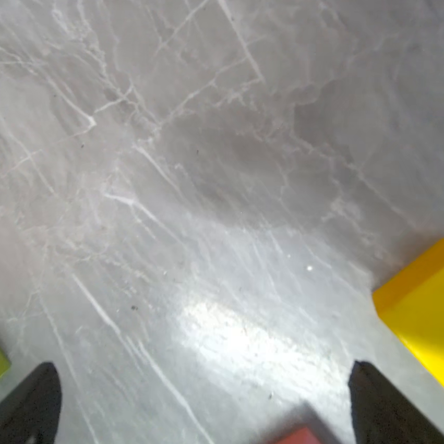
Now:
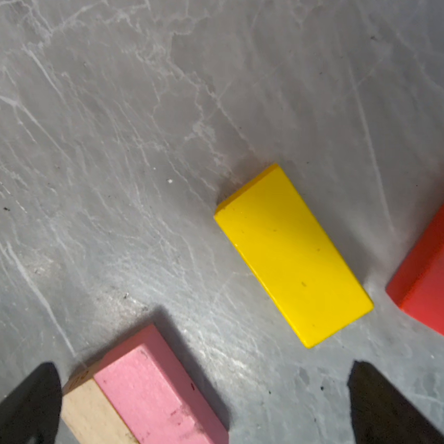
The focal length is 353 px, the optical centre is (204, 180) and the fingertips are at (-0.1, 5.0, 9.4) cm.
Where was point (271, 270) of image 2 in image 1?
out of view
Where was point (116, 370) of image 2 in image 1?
out of view
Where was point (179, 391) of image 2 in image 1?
out of view
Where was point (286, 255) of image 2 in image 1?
out of view
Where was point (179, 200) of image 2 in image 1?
[323, 288]
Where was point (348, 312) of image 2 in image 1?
out of view
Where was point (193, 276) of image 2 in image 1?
[349, 374]
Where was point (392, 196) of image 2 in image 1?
out of view
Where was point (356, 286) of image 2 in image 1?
out of view
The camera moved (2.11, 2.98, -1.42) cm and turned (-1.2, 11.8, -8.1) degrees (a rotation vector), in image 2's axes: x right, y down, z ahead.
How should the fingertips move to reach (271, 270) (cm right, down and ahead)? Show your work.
Same point in image 1: out of view, so can't triangulate
Depth by eye: about 13.1 cm
Right of the camera: about 2.5 cm
Down from the camera: about 3.1 cm
From the fingertips = (right, down, depth) - fingertips = (2.5, 3.1, 13.1) - (-0.1, 5.0, 9.4) = (2.6, -1.9, 3.7) cm
Between the fingers? no
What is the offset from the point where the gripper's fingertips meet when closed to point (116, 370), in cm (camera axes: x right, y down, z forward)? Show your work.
Same point in image 1: out of view, so can't triangulate
Depth by eye: about 14.8 cm
Right of the camera: about -3.7 cm
Down from the camera: about 7.5 cm
From the fingertips = (right, down, depth) - fingertips = (-3.7, 7.5, 14.8) - (-0.1, 5.0, 9.4) = (-3.6, 2.5, 5.4) cm
Between the fingers? no
